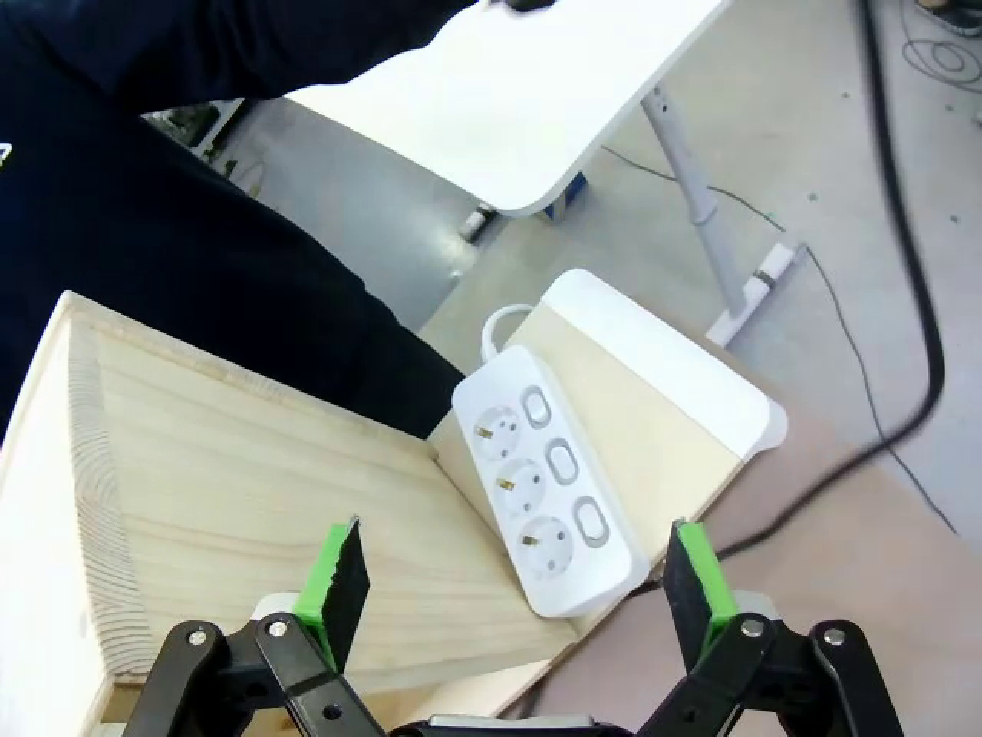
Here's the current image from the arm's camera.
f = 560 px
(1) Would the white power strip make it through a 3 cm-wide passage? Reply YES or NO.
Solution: NO
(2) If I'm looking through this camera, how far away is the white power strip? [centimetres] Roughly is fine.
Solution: about 31 cm
